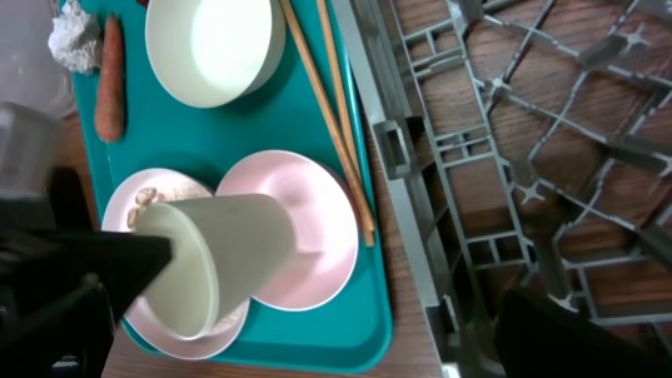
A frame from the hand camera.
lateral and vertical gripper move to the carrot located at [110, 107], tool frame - left: 19.0 centimeters and down: 4.9 centimeters
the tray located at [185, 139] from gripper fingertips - 31.4 centimeters
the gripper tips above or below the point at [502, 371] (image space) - above
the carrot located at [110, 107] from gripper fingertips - 36.5 centimeters
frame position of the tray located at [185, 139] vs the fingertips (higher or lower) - higher
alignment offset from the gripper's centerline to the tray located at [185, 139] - left: 11.3 centimeters and down: 7.3 centimeters
